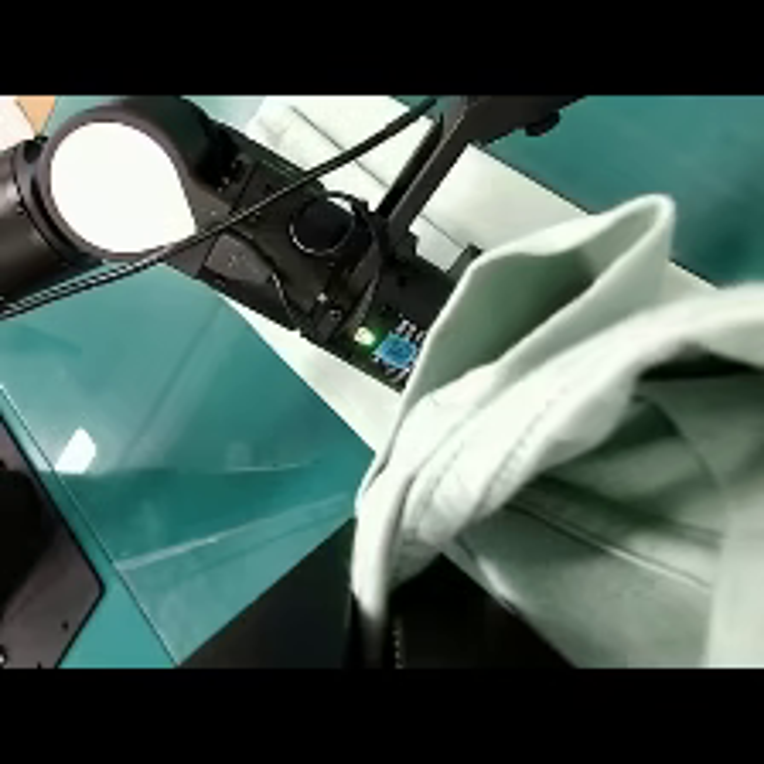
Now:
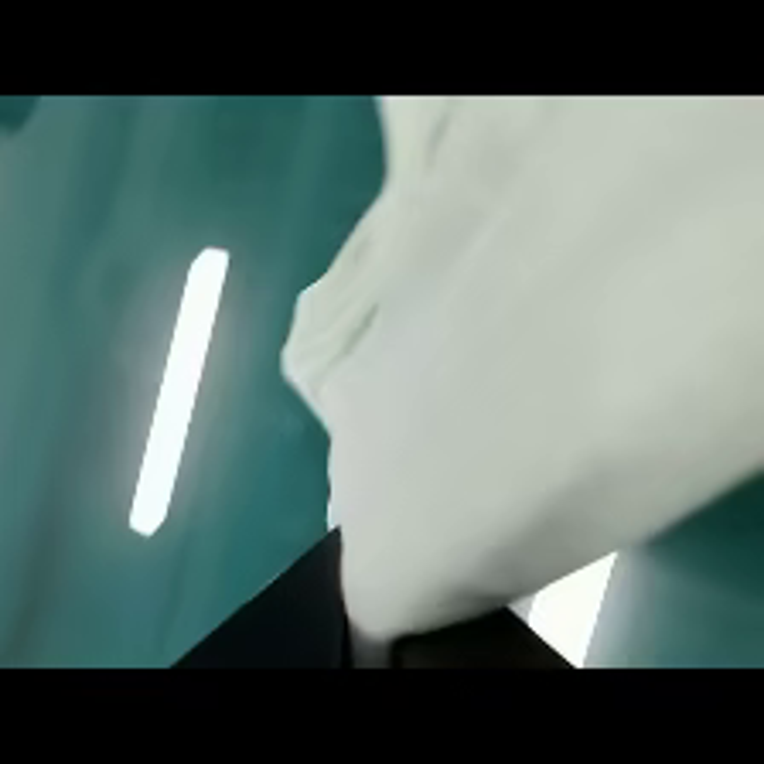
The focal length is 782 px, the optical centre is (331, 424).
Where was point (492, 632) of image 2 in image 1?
on the gripper
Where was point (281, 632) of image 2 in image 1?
on the gripper
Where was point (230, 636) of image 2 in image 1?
on the gripper
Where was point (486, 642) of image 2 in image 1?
on the gripper
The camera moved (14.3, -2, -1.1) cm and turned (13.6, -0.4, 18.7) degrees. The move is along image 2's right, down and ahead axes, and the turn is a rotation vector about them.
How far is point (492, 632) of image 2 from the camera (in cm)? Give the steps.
In image 1: it moves with the camera, so can't triangulate
Estimated depth ≈ 11.4 cm
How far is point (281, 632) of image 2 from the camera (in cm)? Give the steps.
In image 1: it moves with the camera, so can't triangulate
Estimated depth ≈ 11.4 cm
